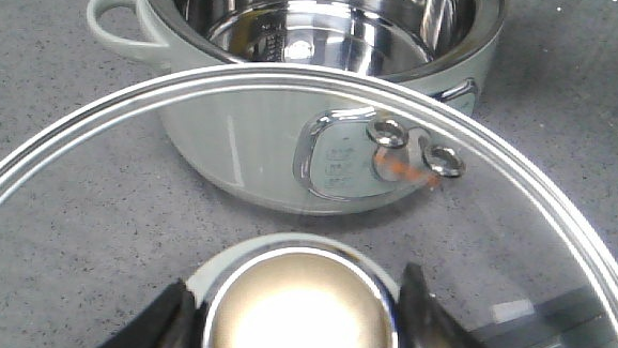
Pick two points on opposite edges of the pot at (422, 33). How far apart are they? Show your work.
Actual size ~ 23.1 cm
Edge pixels: (103, 44), (495, 44)
Apparent size = 495 - 103 = 392 px
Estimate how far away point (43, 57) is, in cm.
48.1
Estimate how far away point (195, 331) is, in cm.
10.8
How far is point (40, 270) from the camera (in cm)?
34.8
